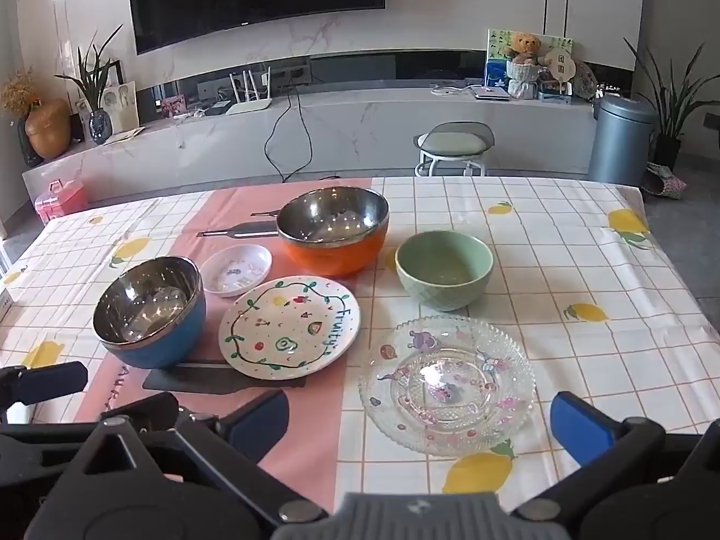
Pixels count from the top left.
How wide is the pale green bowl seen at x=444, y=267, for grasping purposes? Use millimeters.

98 mm

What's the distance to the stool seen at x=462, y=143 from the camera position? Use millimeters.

1300 mm

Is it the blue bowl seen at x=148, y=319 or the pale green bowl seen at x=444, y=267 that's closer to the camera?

the blue bowl

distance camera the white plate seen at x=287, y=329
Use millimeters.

387 mm

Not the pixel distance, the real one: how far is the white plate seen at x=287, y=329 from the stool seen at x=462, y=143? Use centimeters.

110.0 cm

